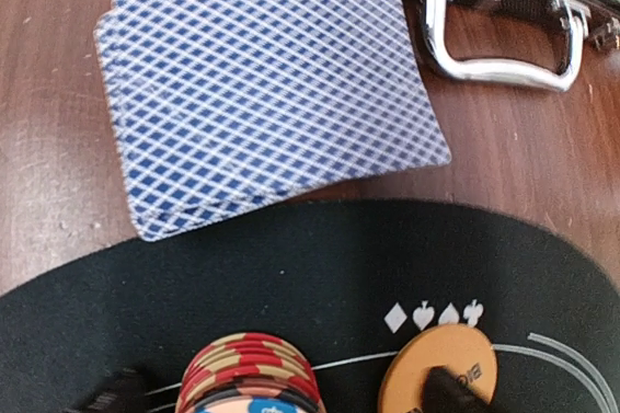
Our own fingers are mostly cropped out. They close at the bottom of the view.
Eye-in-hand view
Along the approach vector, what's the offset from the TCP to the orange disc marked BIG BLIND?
about 0.7 inches

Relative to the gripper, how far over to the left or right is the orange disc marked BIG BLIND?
right 2.4 inches

